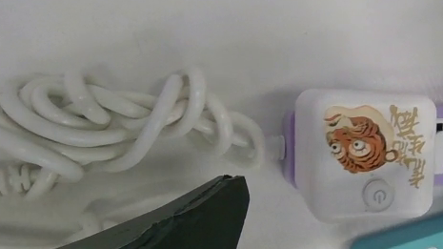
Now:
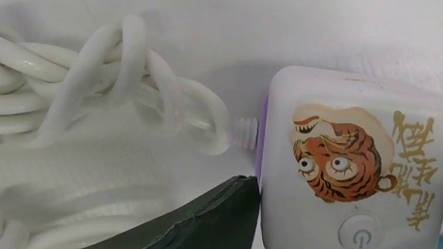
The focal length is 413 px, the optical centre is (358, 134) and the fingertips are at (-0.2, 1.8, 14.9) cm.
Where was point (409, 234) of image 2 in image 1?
[411, 191]
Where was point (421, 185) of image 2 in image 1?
[415, 155]
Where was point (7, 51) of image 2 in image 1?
[108, 97]
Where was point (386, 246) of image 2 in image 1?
[397, 201]
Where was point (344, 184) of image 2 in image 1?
[362, 159]
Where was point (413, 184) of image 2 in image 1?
[410, 154]
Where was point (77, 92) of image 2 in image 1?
[159, 125]
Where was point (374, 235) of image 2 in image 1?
[388, 193]
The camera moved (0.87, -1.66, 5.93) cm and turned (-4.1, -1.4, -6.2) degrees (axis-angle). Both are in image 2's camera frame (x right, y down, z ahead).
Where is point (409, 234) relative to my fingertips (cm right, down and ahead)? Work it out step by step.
Match in image 1: (411, 191)
Lens distortion: small
With the camera's turn undone = (411, 191) rotated by (4.1, 1.4, 6.2) degrees = (416, 167)
Disparity in y = 167 − 234 = -67 px
Pixels from centre = 167 − 134 = 33 px
Depth = (focal length × move down − pixels from centre × move ahead) / disparity = (413 × (-1.66) − 33 × 5.93) / (-67) = (-685.58 − 195.69) / (-67) = -881.27 / (-67) = 13.2 cm
Right of the camera = (x − centre x) × depth / focal length = (409 − 358) × 13.2 / 413 = 1.6 cm
Down from the camera = (y − centre y) × depth / focal length = (234 − 134) × 13.2 / 413 = 3.2 cm
From the fingertips = (right, down, depth) − fingertips = (1.6, 3.2, 13.2) − (-0.2, 1.8, 14.9) = (1.8, 1.4, -1.7) cm
Between the fingers? yes
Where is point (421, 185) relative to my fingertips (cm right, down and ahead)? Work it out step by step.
Match in image 1: (415, 155)
Lens distortion: small
With the camera's turn undone = (415, 155) rotated by (4.1, 1.4, 6.2) degrees = (424, 132)
Disparity in y = 132 − 185 = -53 px
Pixels from centre = 132 − 134 = -2 px
Depth = (focal length × move down − pixels from centre × move ahead) / disparity = (413 × (-1.66) − (-2) × 5.93) / (-53) = (-685.58 − (-11.86)) / (-53) = -673.72 / (-53) = 12.7 cm
Right of the camera = (x − centre x) × depth / focal length = (421 − 358) × 12.7 / 413 = 1.9 cm
Down from the camera = (y − centre y) × depth / focal length = (185 − 134) × 12.7 / 413 = 1.6 cm
From the fingertips = (right, down, depth) − fingertips = (1.9, 1.6, 12.7) − (-0.2, 1.8, 14.9) = (2.1, -0.2, -2.2) cm
Between the fingers? no
